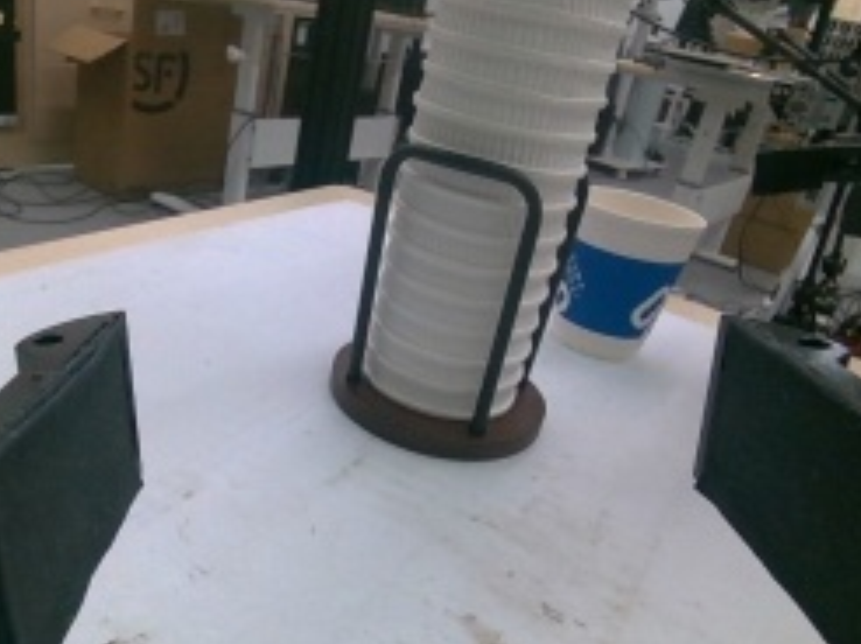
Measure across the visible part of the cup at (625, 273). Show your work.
Actual size: about 10.4 cm
Opposite edges: (599, 354), (651, 198)
Size in the image = sqrt((651 - 599)^2 + (354 - 198)^2) = 164 px
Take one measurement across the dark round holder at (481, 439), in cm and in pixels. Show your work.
Actual size: about 12.7 cm
Opposite edges: (425, 453), (487, 163)
Size in the image = sqrt((487 - 425)^2 + (453 - 163)^2) = 297 px
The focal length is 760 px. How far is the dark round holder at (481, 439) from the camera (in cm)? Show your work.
Distance from the camera = focal length * actual size / size in the image = 760 * 12.7 / 297 = 32.5 cm
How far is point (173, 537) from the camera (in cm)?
26.2
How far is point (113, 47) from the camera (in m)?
2.318
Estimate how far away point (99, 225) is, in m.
2.294
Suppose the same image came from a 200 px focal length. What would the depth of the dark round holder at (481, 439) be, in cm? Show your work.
Distance from the camera = focal length * actual size / size in the image = 200 * 12.7 / 297 = 8.6 cm
